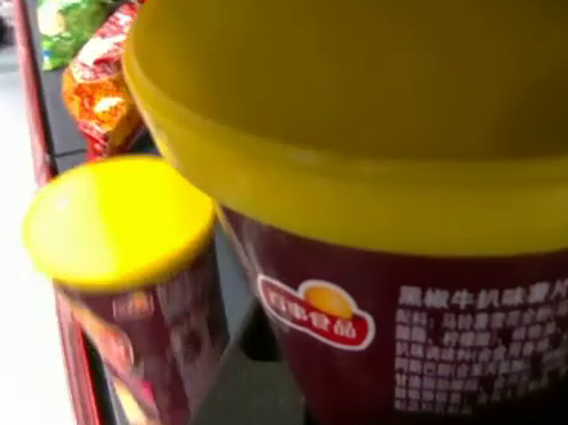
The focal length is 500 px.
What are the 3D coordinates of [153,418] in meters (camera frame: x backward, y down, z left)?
(-0.251, 0.100, 0.062)

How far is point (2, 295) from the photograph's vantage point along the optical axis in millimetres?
1715

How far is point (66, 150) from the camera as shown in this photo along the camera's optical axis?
0.612m

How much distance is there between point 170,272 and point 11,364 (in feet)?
5.142

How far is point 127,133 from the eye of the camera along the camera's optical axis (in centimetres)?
60.9

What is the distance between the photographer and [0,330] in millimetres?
1609

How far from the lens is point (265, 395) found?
0.079 m

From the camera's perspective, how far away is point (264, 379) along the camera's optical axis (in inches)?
3.21

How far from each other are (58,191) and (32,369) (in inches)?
58.68

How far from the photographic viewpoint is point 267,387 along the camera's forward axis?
3.16 inches

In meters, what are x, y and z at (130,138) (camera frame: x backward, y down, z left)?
(-0.617, -0.086, 0.174)

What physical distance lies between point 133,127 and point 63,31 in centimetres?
22.5

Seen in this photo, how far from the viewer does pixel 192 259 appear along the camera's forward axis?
188 mm

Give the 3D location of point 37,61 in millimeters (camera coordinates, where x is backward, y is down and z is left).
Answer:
(-771, -212, 342)

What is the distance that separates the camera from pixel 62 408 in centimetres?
139.5
